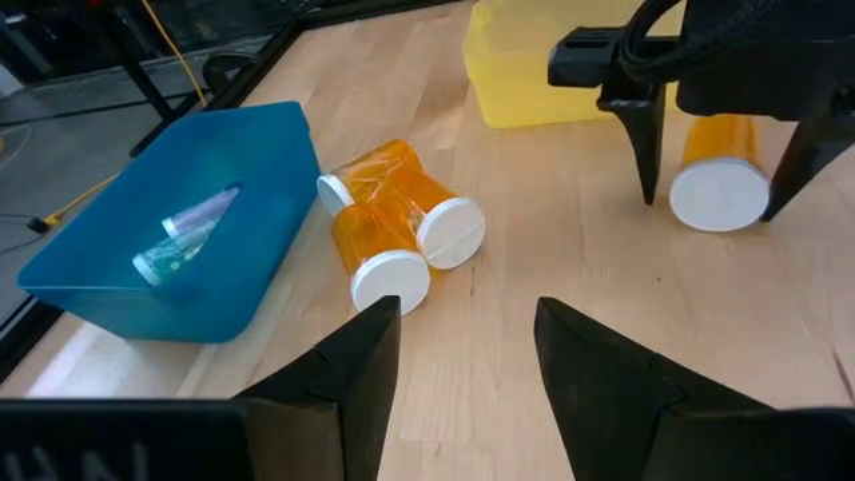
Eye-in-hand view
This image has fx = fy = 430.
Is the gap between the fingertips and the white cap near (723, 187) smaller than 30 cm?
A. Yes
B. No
A. Yes
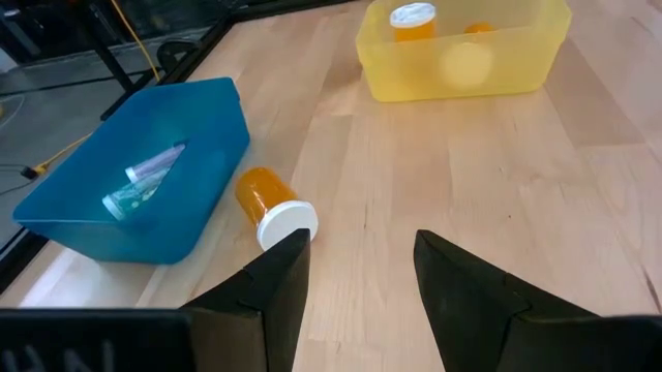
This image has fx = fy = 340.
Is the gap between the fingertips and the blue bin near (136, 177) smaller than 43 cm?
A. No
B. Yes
B. Yes
